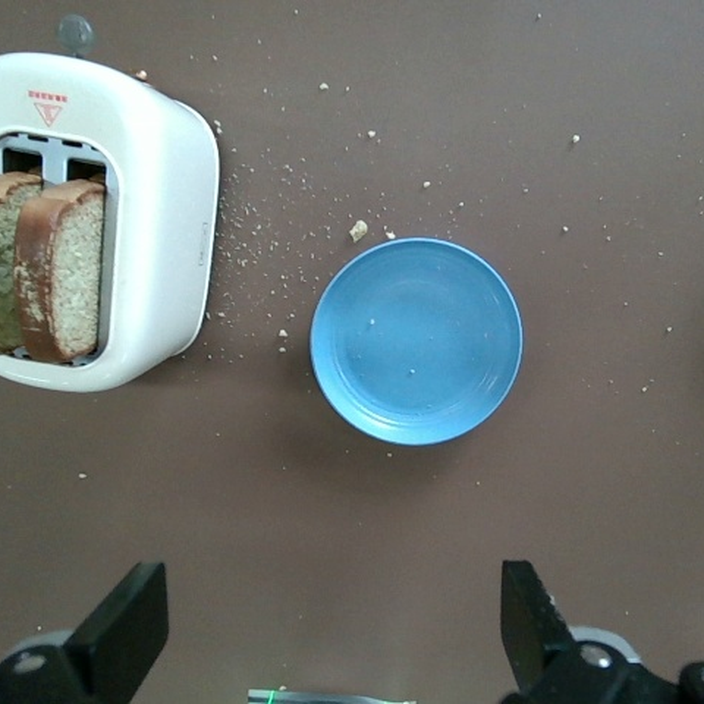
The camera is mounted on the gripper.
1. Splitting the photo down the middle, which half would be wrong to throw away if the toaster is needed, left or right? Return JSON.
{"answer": "left"}
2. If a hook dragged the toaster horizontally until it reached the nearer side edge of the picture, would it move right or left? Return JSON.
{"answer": "left"}
